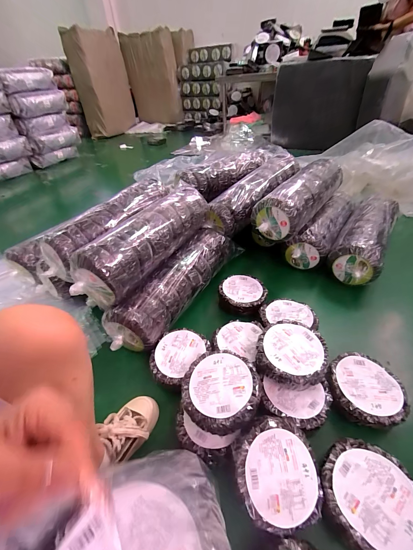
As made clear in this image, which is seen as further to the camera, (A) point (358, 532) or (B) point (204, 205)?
(B) point (204, 205)

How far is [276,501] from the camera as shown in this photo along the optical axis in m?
0.449

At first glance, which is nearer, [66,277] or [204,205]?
[66,277]

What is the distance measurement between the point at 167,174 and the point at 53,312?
1.830 m

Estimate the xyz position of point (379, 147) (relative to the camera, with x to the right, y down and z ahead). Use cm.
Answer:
(142.1, -104.3, 192.6)

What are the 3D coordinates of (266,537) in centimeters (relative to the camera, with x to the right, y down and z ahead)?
(10.8, 47.1, 42.0)

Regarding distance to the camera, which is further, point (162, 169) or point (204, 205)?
point (162, 169)

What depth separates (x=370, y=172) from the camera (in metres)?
1.608

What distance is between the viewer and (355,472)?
0.486 metres

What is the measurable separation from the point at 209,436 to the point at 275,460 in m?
0.153

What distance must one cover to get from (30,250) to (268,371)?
41.89 inches

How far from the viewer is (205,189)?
1.198 m

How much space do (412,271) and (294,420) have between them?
3.774 ft

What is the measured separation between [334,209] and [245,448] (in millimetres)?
1117

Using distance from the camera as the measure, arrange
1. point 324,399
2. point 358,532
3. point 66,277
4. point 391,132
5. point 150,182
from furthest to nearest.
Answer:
point 391,132, point 150,182, point 66,277, point 324,399, point 358,532

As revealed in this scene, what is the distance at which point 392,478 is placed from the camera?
18.59 inches

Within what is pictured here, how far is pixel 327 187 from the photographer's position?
1.091m

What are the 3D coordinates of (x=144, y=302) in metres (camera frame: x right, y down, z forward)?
(-0.193, 0.087, 0.729)

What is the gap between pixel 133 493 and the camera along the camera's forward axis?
265 mm

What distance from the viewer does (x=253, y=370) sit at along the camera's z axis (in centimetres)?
58.0

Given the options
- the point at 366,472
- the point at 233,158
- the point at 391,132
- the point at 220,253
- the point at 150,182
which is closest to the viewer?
the point at 366,472

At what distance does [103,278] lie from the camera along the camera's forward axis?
2.084 ft

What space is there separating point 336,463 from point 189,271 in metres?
0.644
